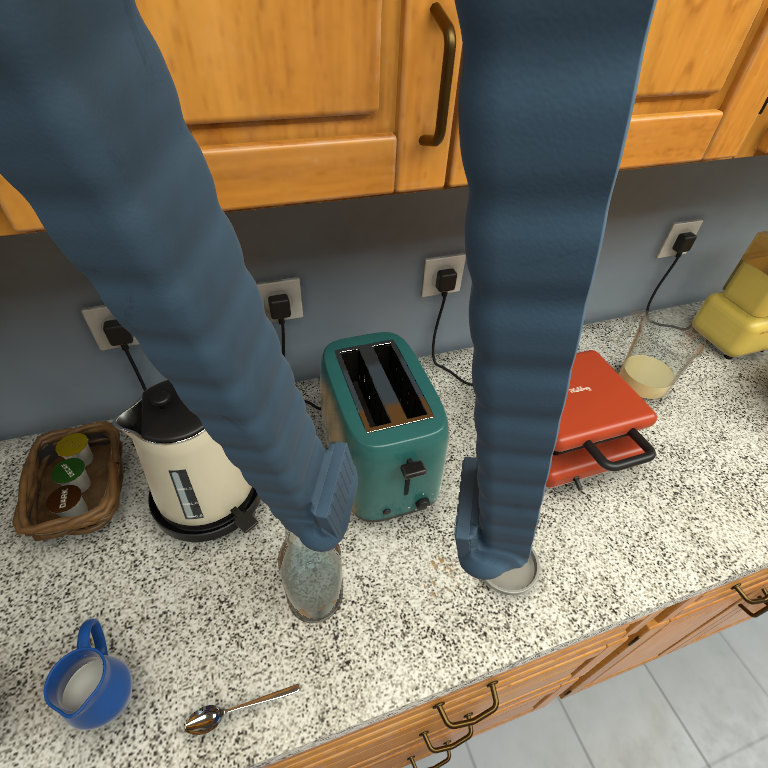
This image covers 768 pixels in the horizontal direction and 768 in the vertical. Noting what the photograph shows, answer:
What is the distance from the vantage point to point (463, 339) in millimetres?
1086

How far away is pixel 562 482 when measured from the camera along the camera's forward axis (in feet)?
2.70

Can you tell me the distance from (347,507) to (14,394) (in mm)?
841

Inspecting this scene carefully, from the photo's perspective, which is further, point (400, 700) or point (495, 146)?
point (400, 700)

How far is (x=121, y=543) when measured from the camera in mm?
745

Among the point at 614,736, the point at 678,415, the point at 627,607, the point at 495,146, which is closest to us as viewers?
the point at 495,146

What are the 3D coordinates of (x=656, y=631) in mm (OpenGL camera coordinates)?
(541, -491, -952)

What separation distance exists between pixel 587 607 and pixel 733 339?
748 mm

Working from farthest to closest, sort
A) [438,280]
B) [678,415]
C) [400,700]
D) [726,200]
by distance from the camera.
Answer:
[726,200] → [678,415] → [438,280] → [400,700]

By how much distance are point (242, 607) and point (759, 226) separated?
1.38 metres

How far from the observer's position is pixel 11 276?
2.252 feet

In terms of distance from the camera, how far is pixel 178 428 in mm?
629

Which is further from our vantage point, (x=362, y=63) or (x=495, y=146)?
(x=362, y=63)

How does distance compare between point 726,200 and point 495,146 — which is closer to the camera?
point 495,146

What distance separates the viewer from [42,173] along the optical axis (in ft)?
0.27

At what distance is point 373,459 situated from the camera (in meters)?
0.67

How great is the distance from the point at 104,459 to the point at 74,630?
0.29 meters

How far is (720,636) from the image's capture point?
154.8 cm

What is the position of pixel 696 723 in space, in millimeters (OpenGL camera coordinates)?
(898, -976, -1378)

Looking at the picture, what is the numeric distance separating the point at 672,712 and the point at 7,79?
1886 millimetres

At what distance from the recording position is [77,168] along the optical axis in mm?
80

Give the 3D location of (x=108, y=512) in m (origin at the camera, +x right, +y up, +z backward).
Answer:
(-0.422, -0.197, -0.735)

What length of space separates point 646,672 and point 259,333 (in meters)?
1.80
